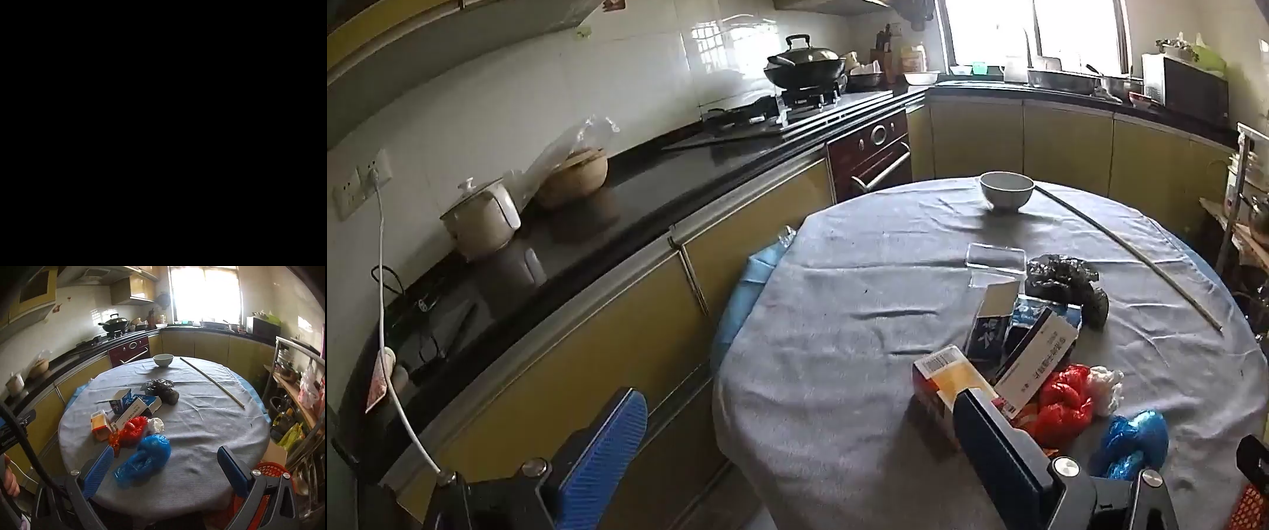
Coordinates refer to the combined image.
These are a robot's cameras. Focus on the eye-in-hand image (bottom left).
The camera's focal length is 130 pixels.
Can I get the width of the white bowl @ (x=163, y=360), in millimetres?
About 99 mm
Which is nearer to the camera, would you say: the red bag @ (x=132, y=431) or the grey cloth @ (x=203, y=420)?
The red bag
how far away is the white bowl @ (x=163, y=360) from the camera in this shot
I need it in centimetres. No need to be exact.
About 62 cm
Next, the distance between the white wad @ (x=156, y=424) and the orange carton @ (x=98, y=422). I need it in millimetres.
About 158 mm
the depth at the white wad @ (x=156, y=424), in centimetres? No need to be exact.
About 31 cm
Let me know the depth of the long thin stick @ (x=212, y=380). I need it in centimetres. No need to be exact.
About 52 cm
